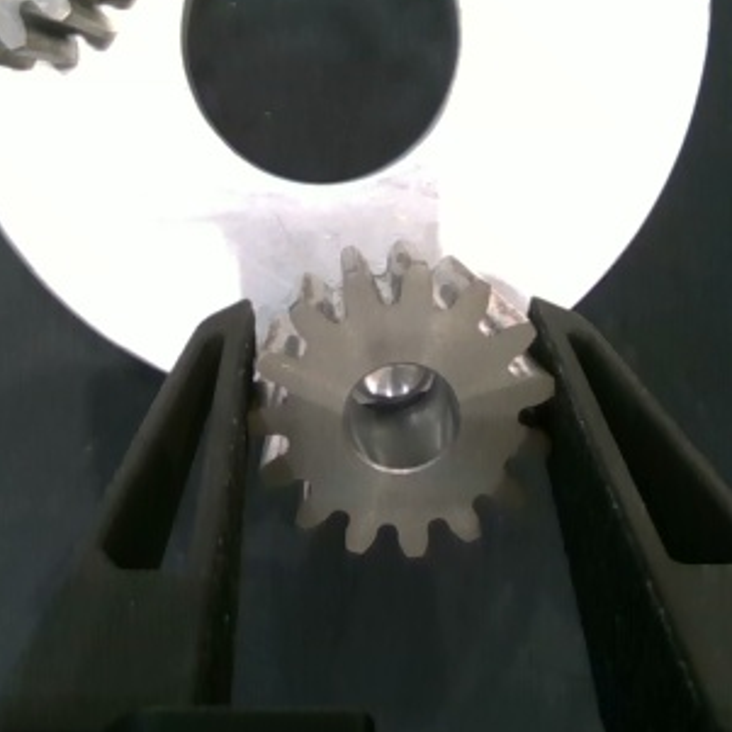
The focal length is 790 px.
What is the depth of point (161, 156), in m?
0.142
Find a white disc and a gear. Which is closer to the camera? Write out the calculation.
White disc: pixel (161, 232), depth ≈ 14.6 cm
Gear: pixel (366, 339), depth ≈ 10.1 cm
Depths: 10.1 < 14.6
Answer: gear
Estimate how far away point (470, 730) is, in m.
0.189
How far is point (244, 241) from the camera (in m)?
0.146
